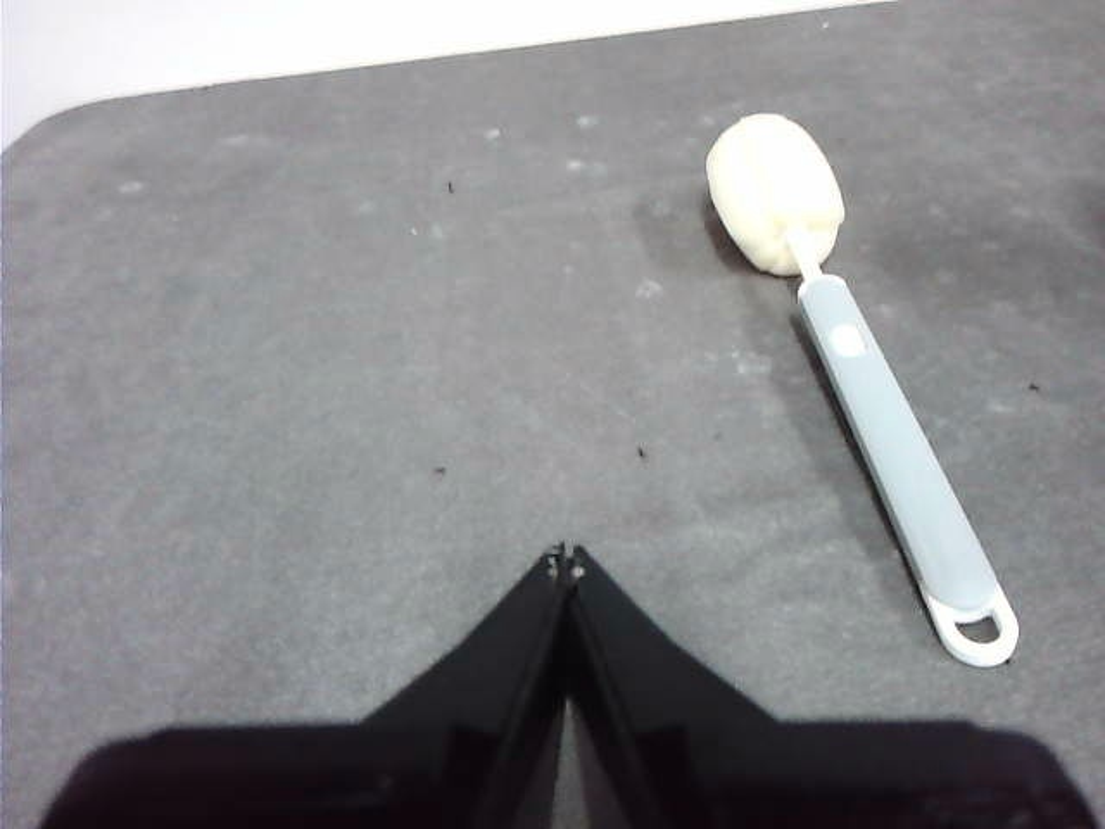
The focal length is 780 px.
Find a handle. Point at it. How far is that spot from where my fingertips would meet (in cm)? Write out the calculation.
Where the fingertips would meet: pixel (564, 574), depth: about 13.3 cm
Handle: pixel (953, 574), depth: about 21.5 cm
Forward = object depth - fingertip depth = 21.5 - 13.3 = 8.2 cm
Right of the fingertips: about 10.6 cm
Down from the fingertips: about 1.6 cm
Total distance = sqrt(forward^2 + right^2 + down^2) = sqrt(8.2^2 + 10.6^2 + 1.6^2) = 13.5 cm
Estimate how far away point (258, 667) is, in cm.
22.6
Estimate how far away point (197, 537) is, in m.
0.267
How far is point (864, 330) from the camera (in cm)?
28.8
